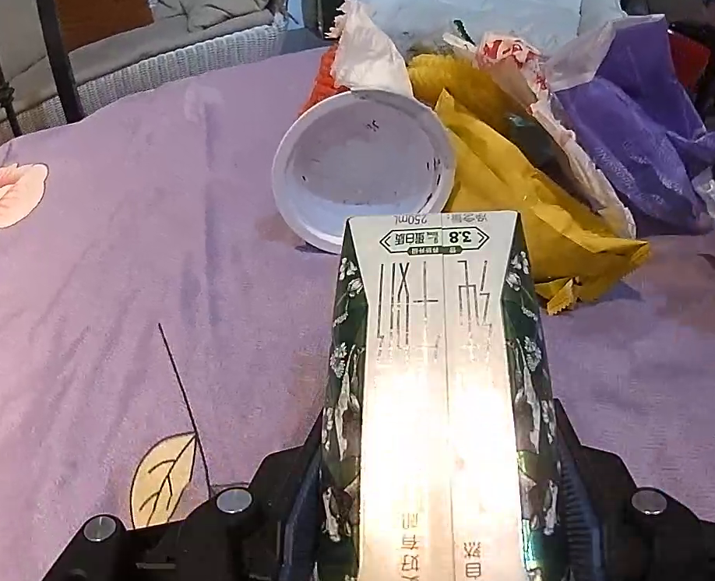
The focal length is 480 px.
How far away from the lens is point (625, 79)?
0.747ft

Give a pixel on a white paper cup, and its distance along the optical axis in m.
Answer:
[363, 167], 0.261 m

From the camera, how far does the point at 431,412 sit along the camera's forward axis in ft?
0.309

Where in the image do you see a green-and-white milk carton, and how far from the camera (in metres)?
(442, 435), 0.091 metres

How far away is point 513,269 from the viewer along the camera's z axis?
0.359ft

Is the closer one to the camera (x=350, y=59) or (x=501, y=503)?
(x=501, y=503)

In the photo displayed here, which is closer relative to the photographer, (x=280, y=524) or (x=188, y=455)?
(x=280, y=524)

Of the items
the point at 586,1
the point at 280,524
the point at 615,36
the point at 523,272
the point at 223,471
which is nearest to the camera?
the point at 280,524

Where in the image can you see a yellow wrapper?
[519,202]

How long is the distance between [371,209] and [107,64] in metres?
1.246

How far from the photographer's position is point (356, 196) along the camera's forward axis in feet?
0.904

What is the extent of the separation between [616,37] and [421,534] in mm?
261

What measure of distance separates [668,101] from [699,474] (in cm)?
22.1

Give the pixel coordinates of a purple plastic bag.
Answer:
(644,132)

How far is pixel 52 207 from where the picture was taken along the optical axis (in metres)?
0.300

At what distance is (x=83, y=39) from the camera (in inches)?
51.04

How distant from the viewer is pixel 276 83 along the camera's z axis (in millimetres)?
381

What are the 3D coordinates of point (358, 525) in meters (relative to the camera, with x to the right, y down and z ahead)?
(-0.001, 0.045, 0.085)

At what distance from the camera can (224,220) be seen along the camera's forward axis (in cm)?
27.9

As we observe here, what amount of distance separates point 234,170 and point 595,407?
26.1 cm

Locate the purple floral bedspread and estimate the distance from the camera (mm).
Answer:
(51, 311), 237 mm

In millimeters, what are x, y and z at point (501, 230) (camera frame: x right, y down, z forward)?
(36, -15, 115)
